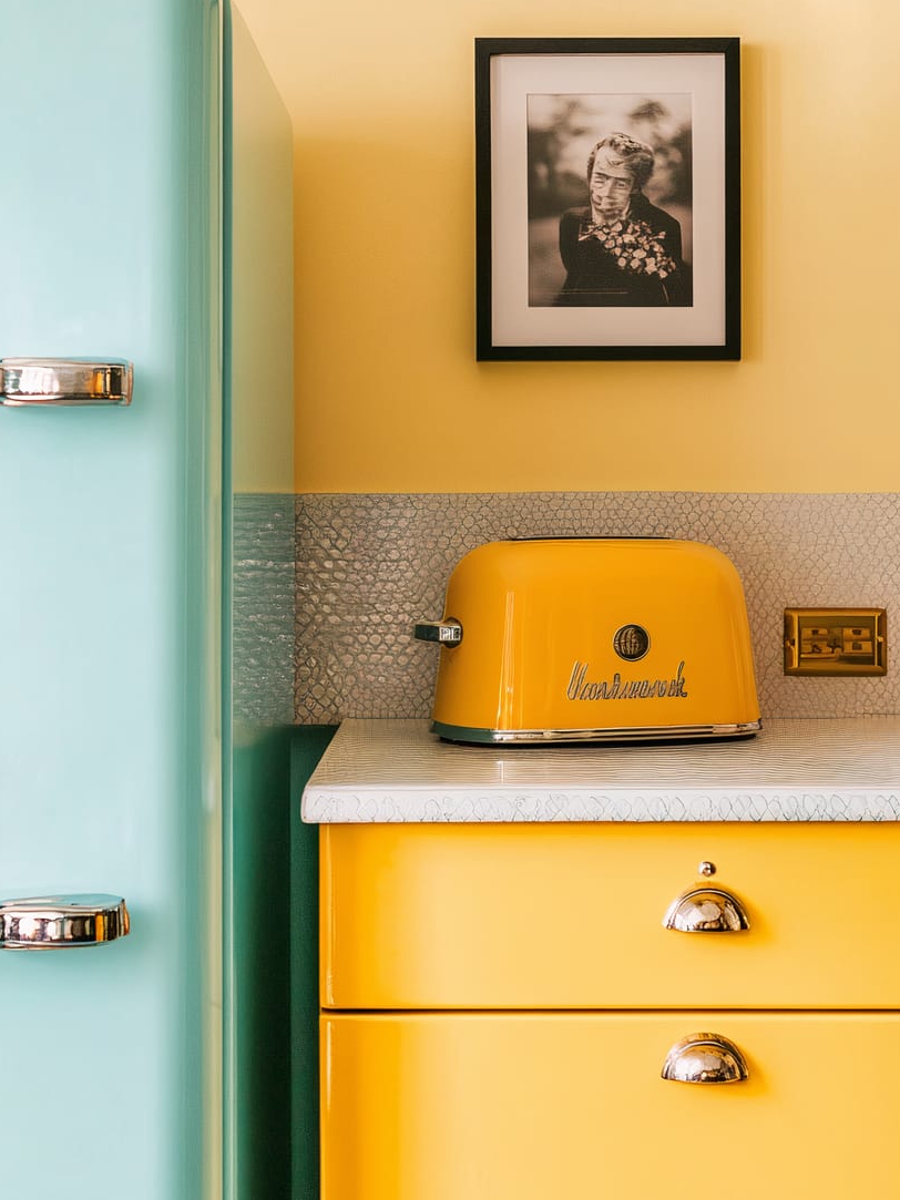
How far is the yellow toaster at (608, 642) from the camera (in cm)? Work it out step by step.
Edges: (414, 635), (749, 627)
Physical size ≈ 37.4 cm
Apparent size = √((749 − 414)² + (635 − 627)²) = 335 px
Focal length ≈ 1260 px
Distance from the camera = focal length × physical size ÷ apparent size = 1260 × 37.4 ÷ 335 = 140.7 cm
